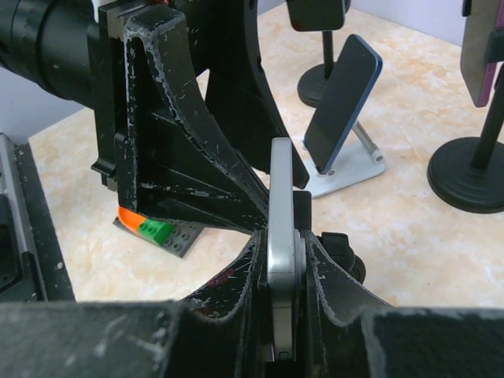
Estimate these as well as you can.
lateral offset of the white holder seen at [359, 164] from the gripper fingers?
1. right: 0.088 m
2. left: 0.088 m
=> 1
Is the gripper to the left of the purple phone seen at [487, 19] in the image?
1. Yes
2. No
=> 1
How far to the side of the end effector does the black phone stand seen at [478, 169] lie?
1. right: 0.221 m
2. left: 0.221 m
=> 1
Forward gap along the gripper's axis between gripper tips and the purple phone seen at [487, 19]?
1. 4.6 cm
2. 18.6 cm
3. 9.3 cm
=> 2
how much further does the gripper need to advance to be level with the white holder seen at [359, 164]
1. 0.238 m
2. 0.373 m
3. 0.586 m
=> 1
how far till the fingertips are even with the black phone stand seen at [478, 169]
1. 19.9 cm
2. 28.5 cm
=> 1
